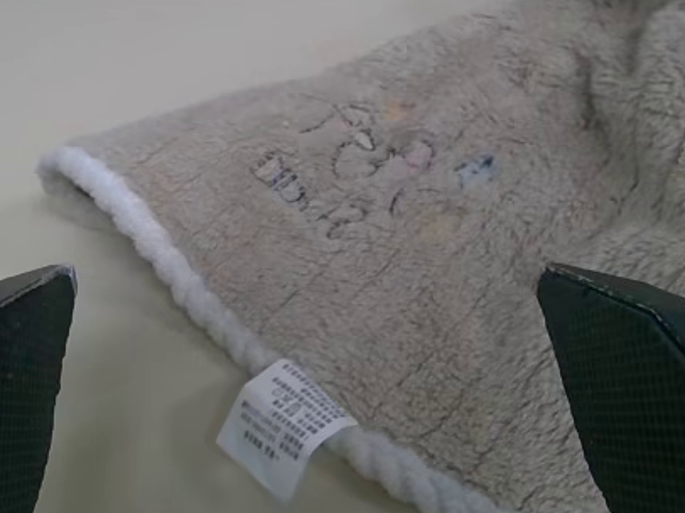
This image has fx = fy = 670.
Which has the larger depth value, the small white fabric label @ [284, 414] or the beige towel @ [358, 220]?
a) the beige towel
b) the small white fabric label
a) the beige towel
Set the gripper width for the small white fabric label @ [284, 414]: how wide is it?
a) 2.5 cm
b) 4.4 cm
a) 2.5 cm
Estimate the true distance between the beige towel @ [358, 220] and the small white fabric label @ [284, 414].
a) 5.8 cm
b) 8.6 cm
a) 5.8 cm
